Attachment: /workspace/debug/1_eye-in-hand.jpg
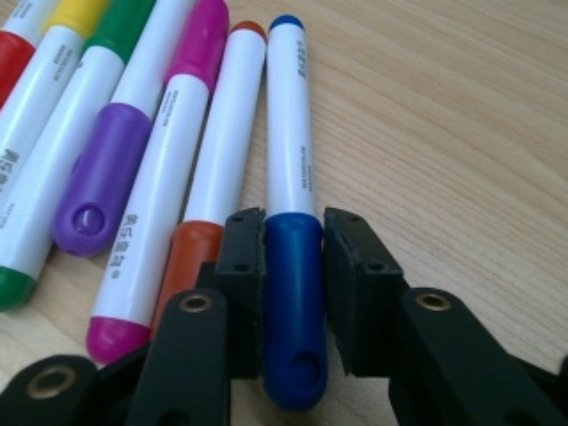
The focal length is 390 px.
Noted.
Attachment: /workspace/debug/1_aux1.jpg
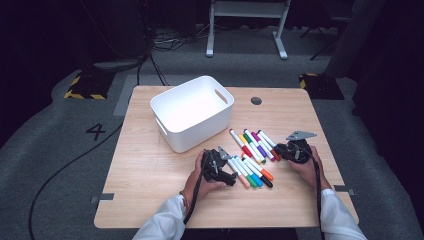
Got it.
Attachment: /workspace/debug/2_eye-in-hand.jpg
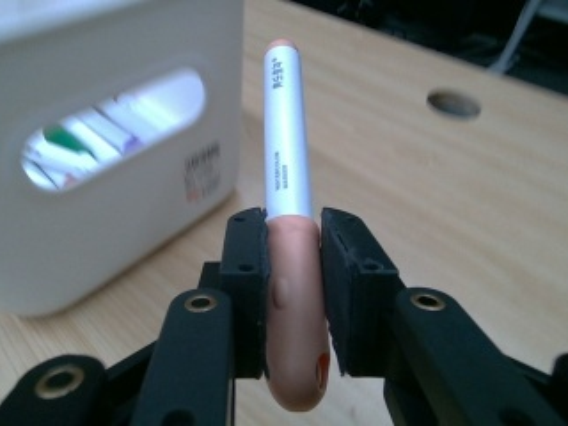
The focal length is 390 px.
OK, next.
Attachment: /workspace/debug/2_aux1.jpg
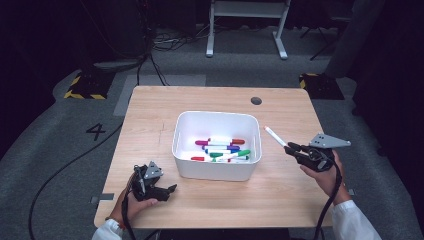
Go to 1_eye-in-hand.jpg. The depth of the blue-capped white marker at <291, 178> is 98 mm.
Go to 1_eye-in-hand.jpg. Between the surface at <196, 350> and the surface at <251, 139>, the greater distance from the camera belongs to the surface at <251, 139>.
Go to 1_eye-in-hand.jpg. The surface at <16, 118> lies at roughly 108 mm from the camera.
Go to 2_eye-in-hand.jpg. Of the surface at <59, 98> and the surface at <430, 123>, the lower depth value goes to the surface at <59, 98>.
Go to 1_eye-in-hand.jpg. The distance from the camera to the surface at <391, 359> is 75 mm.
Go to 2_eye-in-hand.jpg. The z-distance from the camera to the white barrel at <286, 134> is 132 mm.
